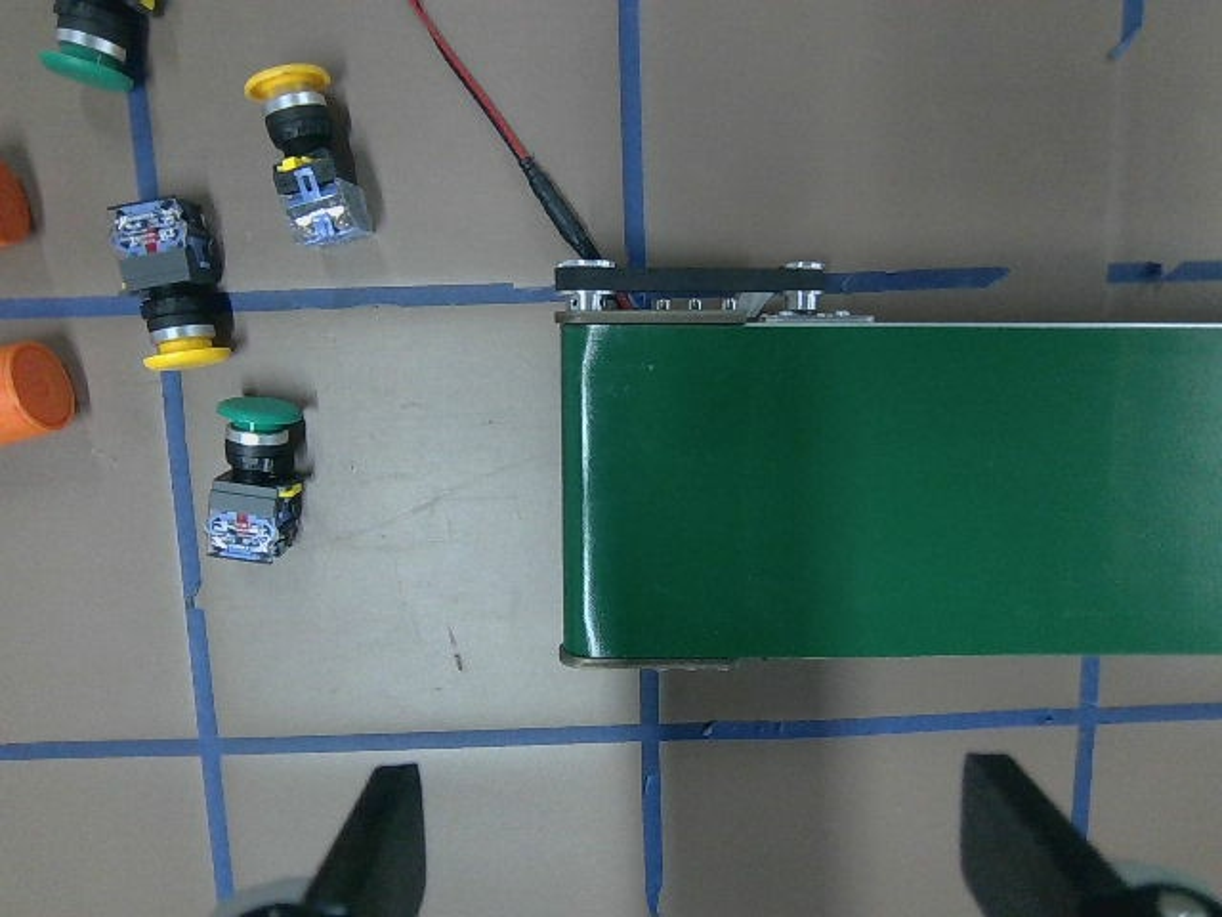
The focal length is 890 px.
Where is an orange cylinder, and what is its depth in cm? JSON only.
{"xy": [35, 386], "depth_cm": 42.4}
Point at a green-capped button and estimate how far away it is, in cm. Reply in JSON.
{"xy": [252, 415], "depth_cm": 42.3}
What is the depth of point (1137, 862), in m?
0.500
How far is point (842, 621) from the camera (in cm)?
39.7
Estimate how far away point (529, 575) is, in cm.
47.1
